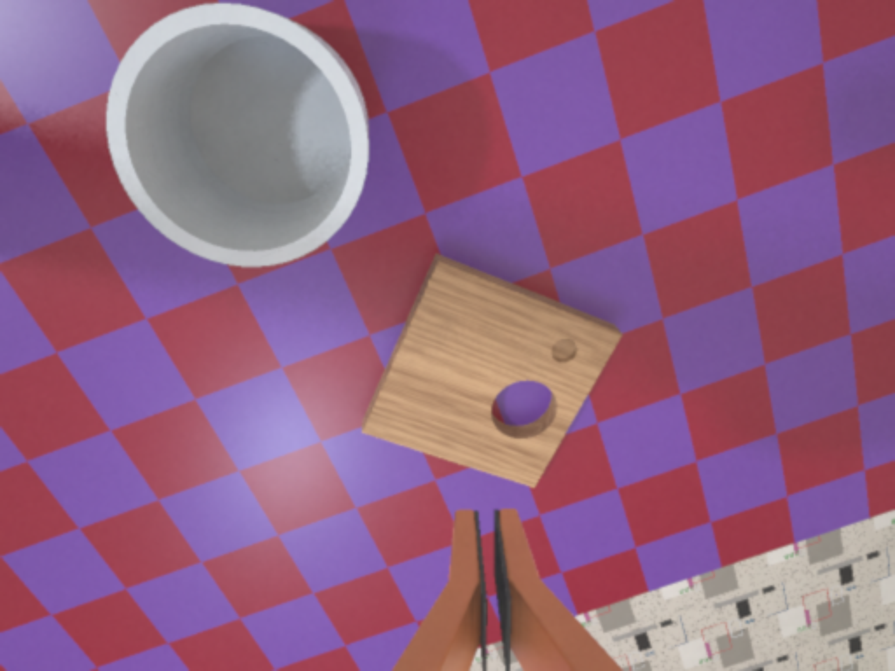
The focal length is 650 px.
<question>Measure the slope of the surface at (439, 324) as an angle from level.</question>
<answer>About 0 degrees.</answer>
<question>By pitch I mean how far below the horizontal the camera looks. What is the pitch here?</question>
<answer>About 66 degrees.</answer>
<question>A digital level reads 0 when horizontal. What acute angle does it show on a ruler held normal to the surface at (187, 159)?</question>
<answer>About 4 degrees.</answer>
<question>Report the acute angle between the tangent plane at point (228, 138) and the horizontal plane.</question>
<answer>About 0 degrees.</answer>
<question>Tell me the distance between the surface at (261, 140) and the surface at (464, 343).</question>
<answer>About 0.12 meters.</answer>
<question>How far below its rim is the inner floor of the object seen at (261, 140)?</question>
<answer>About 0.06 meters.</answer>
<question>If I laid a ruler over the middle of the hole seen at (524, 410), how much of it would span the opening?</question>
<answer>About 0.03 meters.</answer>
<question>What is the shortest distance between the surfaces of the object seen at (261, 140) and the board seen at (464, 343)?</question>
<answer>About 0.05 meters.</answer>
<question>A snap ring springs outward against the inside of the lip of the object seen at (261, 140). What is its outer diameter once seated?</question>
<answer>About 0.06 meters.</answer>
